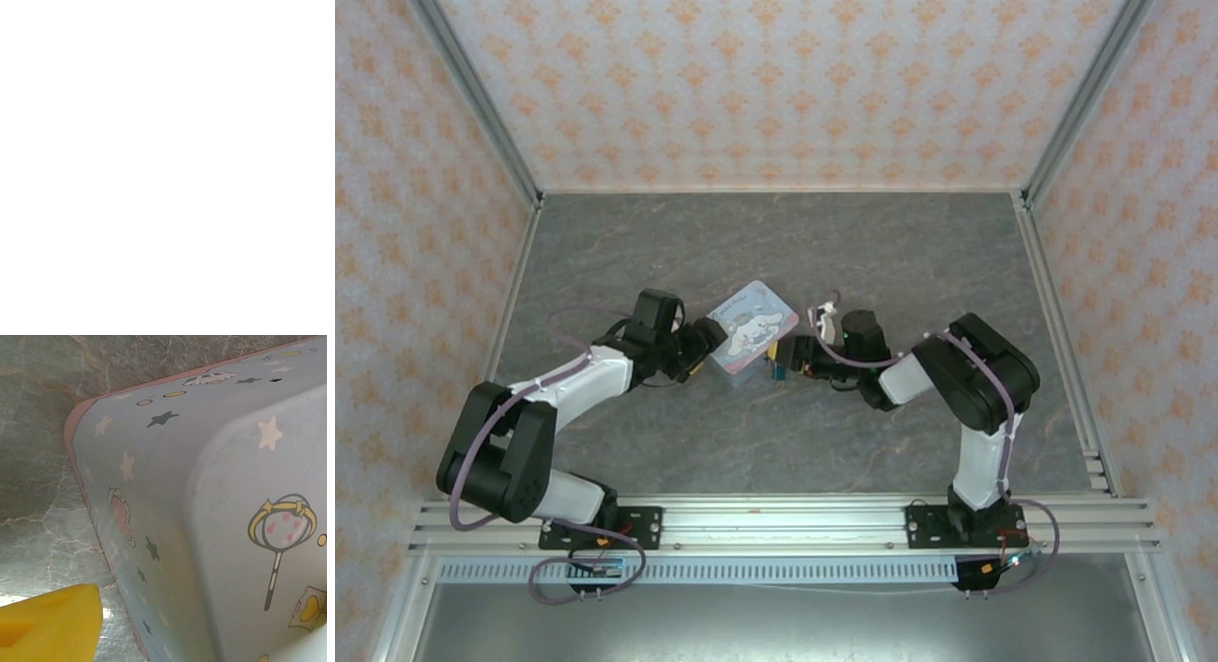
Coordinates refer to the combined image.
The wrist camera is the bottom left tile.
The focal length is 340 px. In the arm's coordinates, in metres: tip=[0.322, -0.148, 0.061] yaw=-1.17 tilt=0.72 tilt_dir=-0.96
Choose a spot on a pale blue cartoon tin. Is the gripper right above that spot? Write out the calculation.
Pale blue cartoon tin: at (299, 492)
Going straight down, the gripper lands at: (213, 600)
Error right in the image: about 0.006 m
Error up in the image: about 0.037 m
Image right, in the arm's axes = (cos(yaw), sin(yaw)) = (cos(-1.17), sin(-1.17)) = (0.390, -0.921)
Image up, in the arm's axes = (-sin(yaw), cos(yaw)) = (0.921, 0.390)
Move = error right * image right + error up * image up = 0.006 * (0.390, -0.921) + 0.037 * (0.921, 0.390) = (0.036, 0.009) m
New position = tip + move = (0.322, -0.148) + (0.036, 0.009) = (0.358, -0.139) m
Distance to move = sqrt(0.036^2 + 0.009^2) = 0.037 m
Lined up (within 0.02 m)? 0.037 >= 0.02, so no
